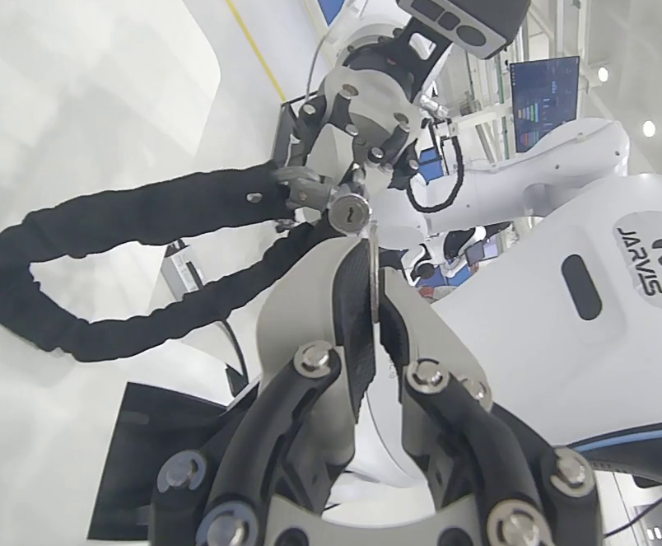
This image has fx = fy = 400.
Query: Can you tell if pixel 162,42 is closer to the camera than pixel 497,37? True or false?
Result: False.
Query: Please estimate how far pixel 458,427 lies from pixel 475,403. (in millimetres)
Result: Approximately 8 millimetres.
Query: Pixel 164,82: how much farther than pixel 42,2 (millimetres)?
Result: Approximately 146 millimetres.
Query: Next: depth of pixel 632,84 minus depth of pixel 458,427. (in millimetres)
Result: Approximately 4238 millimetres.
